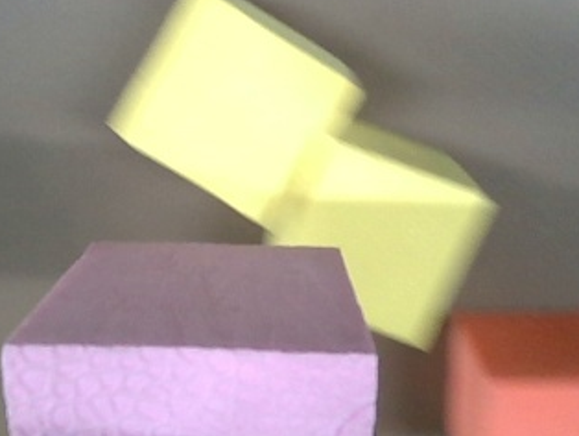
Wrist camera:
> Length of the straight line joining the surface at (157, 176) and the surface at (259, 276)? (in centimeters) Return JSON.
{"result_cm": 17.1}
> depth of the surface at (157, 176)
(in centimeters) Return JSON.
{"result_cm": 30.9}
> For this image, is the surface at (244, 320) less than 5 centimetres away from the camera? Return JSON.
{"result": false}
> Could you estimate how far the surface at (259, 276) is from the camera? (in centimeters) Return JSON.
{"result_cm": 14.9}
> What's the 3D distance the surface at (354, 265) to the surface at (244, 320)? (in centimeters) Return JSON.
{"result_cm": 12.8}
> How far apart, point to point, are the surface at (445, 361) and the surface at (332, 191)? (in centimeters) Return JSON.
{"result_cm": 13.4}
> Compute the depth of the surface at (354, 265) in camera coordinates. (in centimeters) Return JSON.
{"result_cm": 25.3}
